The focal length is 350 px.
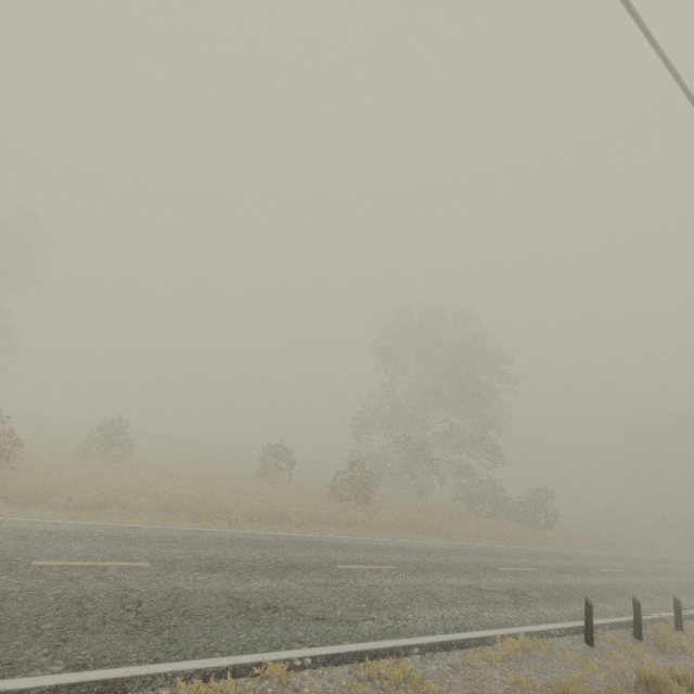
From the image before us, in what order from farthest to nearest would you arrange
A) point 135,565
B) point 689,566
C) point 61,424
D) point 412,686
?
1. point 61,424
2. point 689,566
3. point 135,565
4. point 412,686

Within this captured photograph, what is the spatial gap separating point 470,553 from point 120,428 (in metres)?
22.0

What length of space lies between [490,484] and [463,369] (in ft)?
34.3

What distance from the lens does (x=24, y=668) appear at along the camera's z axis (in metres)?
4.68

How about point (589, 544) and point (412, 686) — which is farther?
point (589, 544)

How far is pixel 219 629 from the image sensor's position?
6.33m

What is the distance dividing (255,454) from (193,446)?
9.23m

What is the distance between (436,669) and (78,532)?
9559mm

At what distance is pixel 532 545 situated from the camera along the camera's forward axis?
21.6 m

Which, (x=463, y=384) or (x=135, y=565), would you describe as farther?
(x=463, y=384)

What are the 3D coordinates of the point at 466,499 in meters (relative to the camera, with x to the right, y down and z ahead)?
(10.06, 12.79, 29.14)

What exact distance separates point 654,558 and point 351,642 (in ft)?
94.2

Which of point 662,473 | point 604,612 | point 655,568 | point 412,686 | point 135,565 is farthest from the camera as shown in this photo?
point 662,473

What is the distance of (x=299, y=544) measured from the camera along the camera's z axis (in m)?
12.1

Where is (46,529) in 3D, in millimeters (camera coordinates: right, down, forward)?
(-8082, 4908, 9320)

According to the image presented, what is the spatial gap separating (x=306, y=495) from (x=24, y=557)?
55.9 ft

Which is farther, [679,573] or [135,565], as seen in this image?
[679,573]

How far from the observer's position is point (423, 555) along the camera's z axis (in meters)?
13.6

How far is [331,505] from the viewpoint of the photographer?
21.5 metres

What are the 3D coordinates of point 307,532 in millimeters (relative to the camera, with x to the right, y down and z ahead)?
(-1687, 7926, 14789)

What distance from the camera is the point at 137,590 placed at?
7016 millimetres

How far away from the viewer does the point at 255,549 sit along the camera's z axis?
35.2ft
